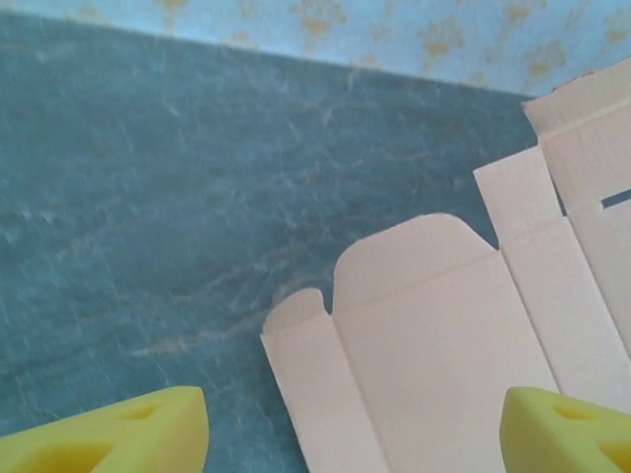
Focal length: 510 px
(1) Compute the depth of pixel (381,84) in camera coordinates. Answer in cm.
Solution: 53.3 centimeters
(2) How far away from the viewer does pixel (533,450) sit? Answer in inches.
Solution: 3.1 inches
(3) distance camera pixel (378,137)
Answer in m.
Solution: 0.483 meters
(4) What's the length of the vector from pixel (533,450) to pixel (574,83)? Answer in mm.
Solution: 205 millimeters
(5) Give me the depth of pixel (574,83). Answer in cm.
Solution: 23.0 centimeters
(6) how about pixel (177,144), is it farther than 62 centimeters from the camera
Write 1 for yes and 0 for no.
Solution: 0
